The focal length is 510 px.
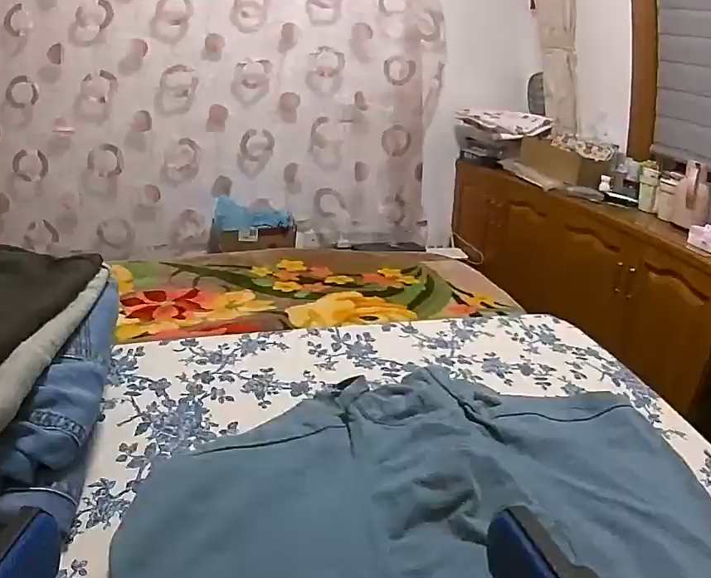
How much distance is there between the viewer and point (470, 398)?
0.423 m

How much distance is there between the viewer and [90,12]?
1.677 meters

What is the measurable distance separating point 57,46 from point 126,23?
294 mm

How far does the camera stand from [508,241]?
7.035 ft

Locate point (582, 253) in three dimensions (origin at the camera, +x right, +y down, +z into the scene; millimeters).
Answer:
(817, -150, 1721)

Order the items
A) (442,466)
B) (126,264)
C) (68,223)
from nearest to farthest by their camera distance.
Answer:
1. (442,466)
2. (126,264)
3. (68,223)

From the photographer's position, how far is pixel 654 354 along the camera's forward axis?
142.0 cm

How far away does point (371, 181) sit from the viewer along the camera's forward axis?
90.66 inches

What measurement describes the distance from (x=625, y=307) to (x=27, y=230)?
7.600 ft

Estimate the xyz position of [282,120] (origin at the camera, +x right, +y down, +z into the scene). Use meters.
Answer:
(-0.289, -0.730, 2.113)

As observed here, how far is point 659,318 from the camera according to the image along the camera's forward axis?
4.578 feet

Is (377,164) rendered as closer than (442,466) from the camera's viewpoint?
No

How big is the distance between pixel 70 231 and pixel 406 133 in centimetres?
153.7

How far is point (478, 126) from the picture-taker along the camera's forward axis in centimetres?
221.2

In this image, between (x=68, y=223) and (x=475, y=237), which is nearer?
(x=68, y=223)

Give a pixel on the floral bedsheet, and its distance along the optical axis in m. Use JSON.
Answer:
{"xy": [202, 361], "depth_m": 0.455}

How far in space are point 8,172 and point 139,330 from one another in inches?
52.29

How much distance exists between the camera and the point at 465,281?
1.524 m
